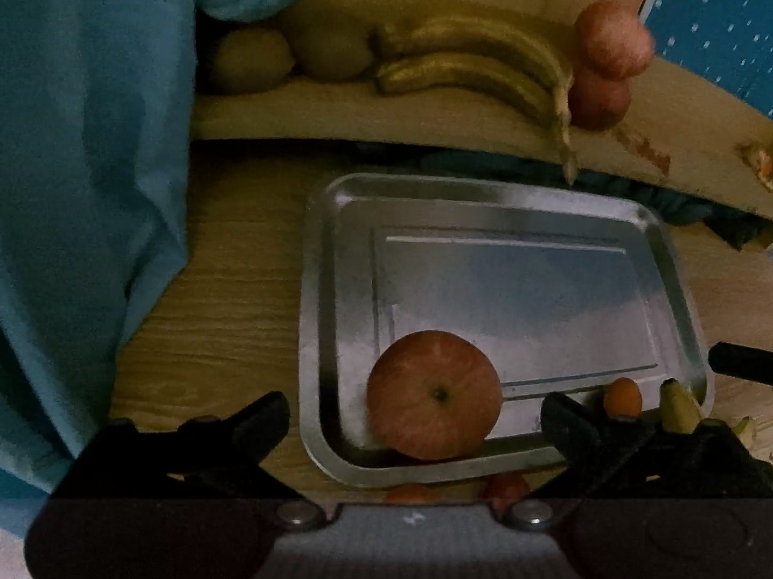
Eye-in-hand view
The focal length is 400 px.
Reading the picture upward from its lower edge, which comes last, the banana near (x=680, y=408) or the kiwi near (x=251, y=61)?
The kiwi.
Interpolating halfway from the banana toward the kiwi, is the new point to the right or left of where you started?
Left.
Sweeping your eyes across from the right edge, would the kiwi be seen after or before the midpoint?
After.
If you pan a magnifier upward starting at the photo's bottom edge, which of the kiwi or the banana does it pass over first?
The banana.
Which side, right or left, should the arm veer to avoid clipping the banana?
Left.
